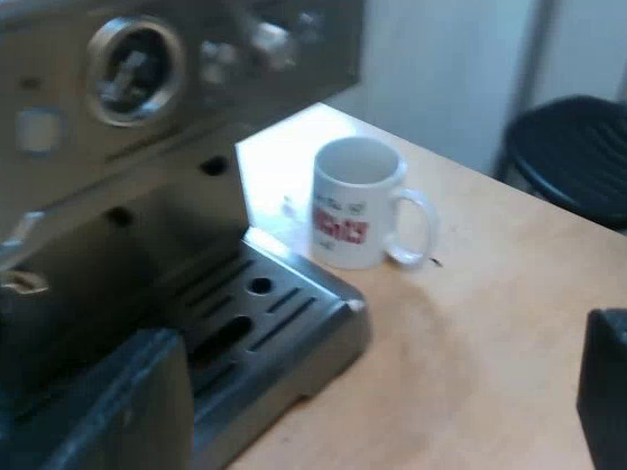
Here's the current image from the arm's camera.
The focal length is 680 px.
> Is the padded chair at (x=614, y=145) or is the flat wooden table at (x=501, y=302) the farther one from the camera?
padded chair
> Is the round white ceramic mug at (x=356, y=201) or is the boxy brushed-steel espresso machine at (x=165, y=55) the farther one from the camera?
round white ceramic mug
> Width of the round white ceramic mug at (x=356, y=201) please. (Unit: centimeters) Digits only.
10.0
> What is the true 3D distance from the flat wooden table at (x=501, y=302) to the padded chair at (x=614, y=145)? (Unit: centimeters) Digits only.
66.7
